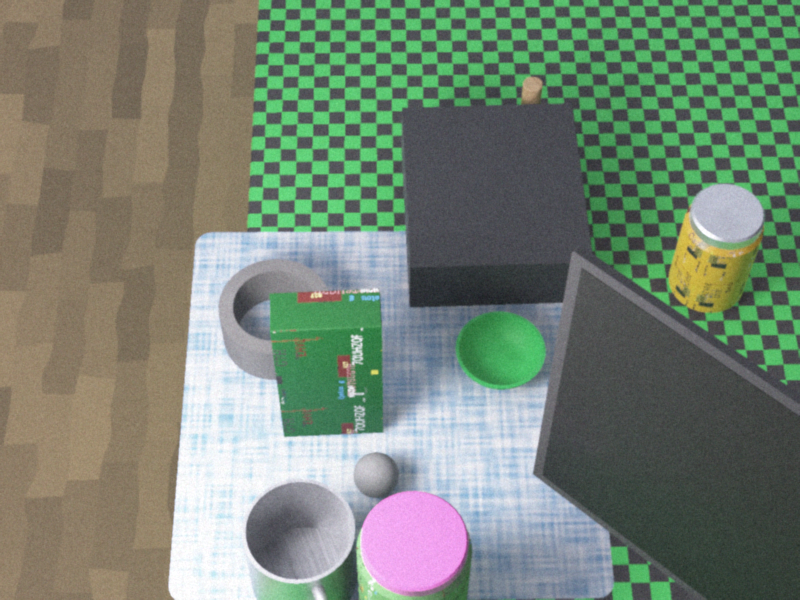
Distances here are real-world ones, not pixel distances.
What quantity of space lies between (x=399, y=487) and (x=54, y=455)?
0.99 metres

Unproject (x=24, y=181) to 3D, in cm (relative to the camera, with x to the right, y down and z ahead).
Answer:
(-61.6, -19.4, 242.2)

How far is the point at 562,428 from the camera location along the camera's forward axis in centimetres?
110.0

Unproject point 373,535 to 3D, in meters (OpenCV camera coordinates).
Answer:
(-0.020, 0.180, 1.129)

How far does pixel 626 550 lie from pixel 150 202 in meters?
1.33

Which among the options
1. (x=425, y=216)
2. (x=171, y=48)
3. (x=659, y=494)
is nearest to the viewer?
(x=659, y=494)

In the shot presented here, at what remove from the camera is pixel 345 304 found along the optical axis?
119.0cm

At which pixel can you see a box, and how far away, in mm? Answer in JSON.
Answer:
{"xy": [491, 203], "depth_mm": 1385}

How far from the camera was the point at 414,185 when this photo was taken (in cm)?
139.6

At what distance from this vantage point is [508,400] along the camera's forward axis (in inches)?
53.11

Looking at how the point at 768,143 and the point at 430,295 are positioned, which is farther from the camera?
the point at 768,143

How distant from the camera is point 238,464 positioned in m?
1.31

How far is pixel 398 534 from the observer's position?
1.13 metres

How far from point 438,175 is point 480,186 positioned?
42mm

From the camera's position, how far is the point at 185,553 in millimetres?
1266

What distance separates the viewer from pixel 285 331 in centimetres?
117.7

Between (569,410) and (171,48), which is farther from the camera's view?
(171,48)

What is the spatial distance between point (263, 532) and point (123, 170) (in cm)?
130.5

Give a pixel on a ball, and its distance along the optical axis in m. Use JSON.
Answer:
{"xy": [376, 475], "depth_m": 1.265}
